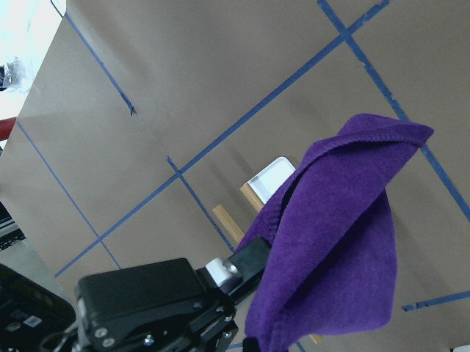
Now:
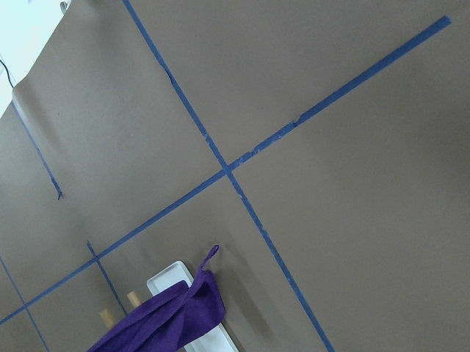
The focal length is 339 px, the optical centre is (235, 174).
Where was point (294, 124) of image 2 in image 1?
out of view
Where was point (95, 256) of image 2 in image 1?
[177, 171]
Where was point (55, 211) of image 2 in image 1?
[127, 130]
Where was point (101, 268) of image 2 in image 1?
[185, 183]
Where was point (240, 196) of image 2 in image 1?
[363, 64]
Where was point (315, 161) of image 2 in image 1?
out of view
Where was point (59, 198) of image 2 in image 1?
[132, 114]
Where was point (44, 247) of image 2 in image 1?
[117, 173]
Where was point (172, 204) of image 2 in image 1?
[272, 93]
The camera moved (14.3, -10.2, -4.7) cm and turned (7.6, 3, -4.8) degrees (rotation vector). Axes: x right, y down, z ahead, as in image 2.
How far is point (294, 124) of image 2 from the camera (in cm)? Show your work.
Same point in image 1: out of view, so can't triangulate
Depth ~ 44.4 cm
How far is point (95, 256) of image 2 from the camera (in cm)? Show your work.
Same point in image 1: (177, 171)
Lens distortion: small
Without the rotation = (177, 171) rotated by (-7.6, -3, 4.8) degrees = (157, 211)
Parallax in x = 157 - 95 = 62 px
Pixels from centre = 157 - 235 = -78 px
Depth = (focal length * move right - pixels from centre * move ahead) / parallax = (339 * 14.3 - (-78) * (-4.7)) / 62 = (4847.7 - 366.6) / 62 = 4481.1 / 62 = 72.3 cm
